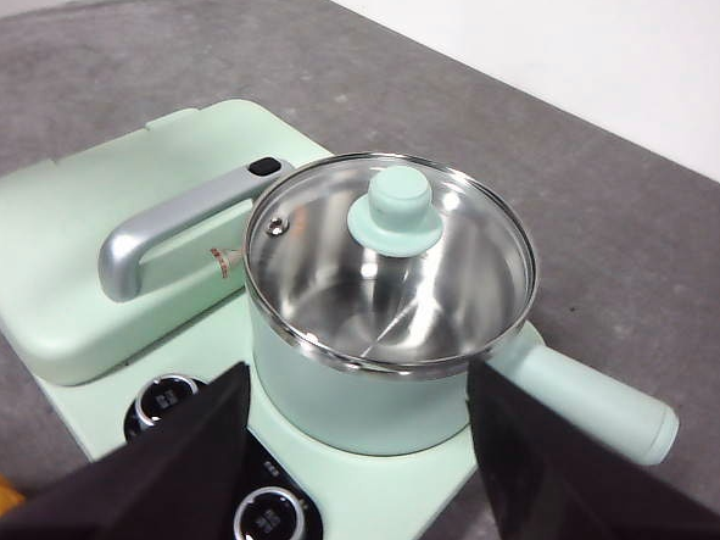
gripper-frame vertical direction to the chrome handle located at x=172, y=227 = down
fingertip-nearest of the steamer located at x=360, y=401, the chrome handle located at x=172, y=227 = steamer
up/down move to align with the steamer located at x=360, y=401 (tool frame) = down: 9.4 cm
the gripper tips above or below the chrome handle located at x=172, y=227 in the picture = below
